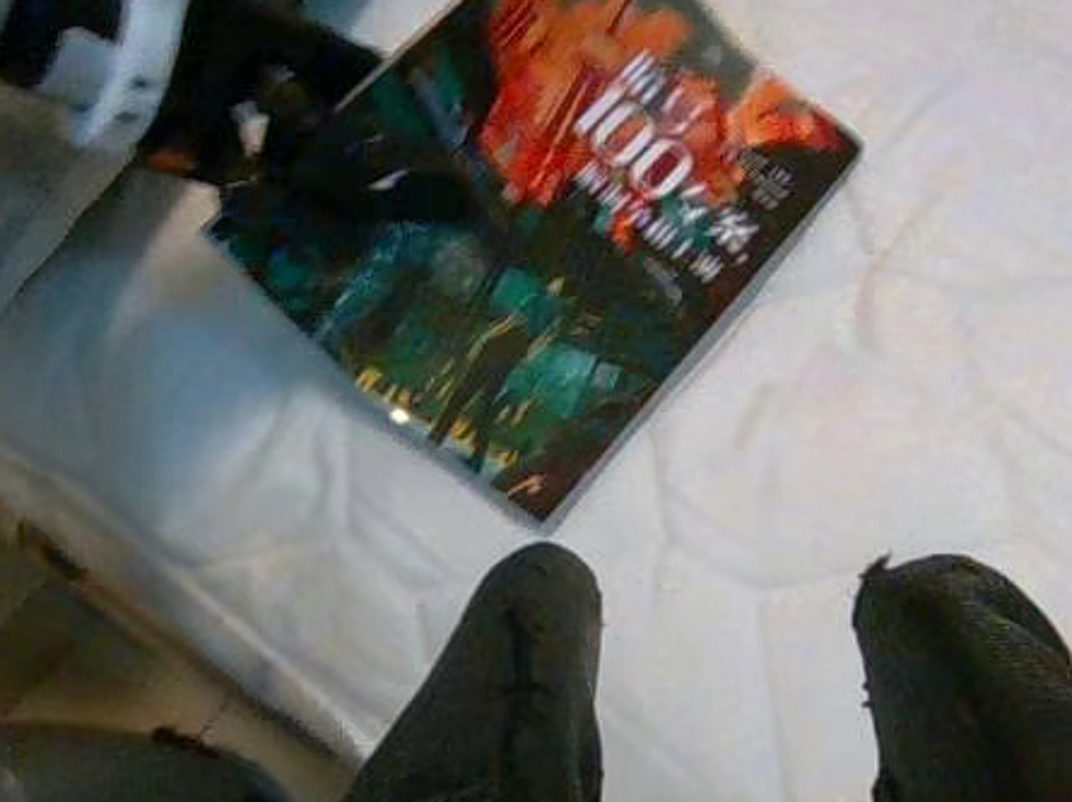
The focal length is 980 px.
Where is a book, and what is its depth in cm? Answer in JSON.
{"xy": [526, 227], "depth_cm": 33.3}
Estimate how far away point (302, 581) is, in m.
0.335
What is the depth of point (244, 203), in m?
0.305
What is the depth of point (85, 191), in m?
0.355
